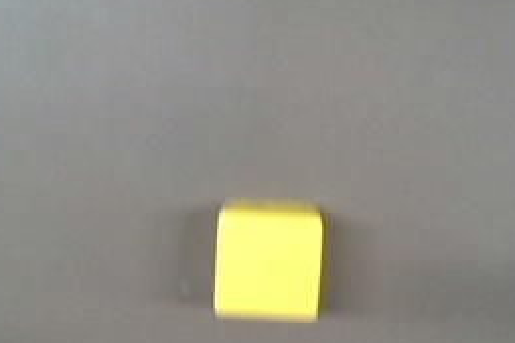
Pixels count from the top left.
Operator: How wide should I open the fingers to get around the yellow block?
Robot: approx. 4.9 cm
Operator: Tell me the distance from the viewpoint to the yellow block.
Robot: approx. 35.6 cm
